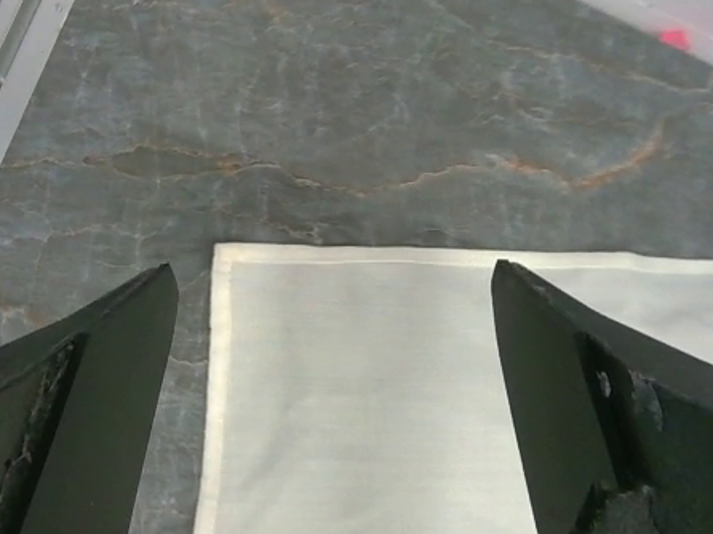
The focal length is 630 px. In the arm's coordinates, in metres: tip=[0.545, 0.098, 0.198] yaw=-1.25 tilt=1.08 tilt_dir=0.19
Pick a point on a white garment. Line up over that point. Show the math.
White garment: at (360, 462)
Spot straight below the gripper: (258, 301)
Error right in the image ≈ 0.054 m
Error up in the image ≈ -0.082 m
Image right, in the arm's axes = (cos(yaw), sin(yaw)) = (cos(-1.25), sin(-1.25)) = (0.315, -0.949)
Image up, in the arm's axes = (-sin(yaw), cos(yaw)) = (0.949, 0.315)
Move = error right × image right + error up × image up = 0.054 × (0.315, -0.949) + (-0.082) × (0.949, 0.315) = (-0.061, -0.077) m
New position = tip + move = (0.545, 0.098) + (-0.061, -0.077) = (0.484, 0.021) m
Length of the move = √((-0.061)² + (-0.077)²) = 0.098 m
Lined up before the move (within 0.02 m)? 0.098 ≥ 0.02, so no
